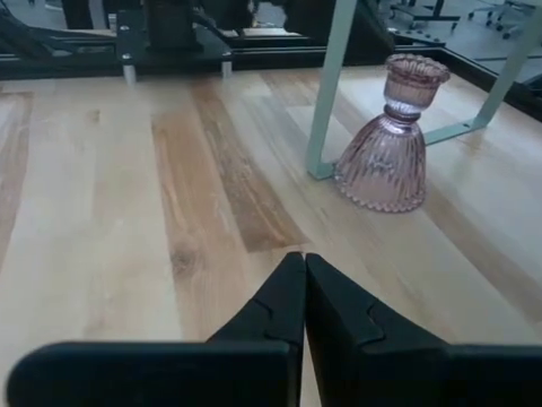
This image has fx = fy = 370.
Operator: Estimate the camera's range to pixel (453,155). Roughly is fine. Reply in plain English.
Robot: Estimated at 0.32 m.
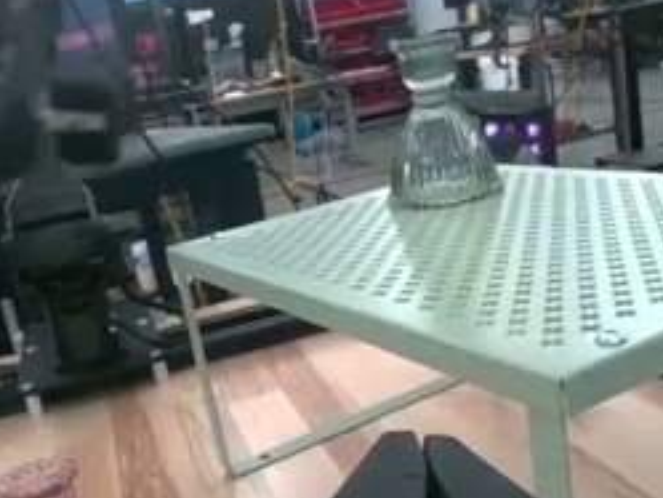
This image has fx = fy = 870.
Operator: Estimate the camera's range to pixel (14,6). Roughly is fine. Reply in plain English.
Robot: Estimated at 0.52 m.
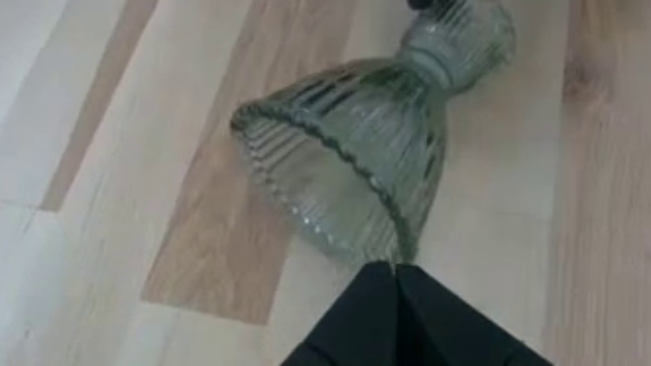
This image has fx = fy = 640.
Operator: Estimate the camera's range to pixel (103,12). Roughly is fine. Reply in plain English.
Robot: Estimated at 0.28 m.
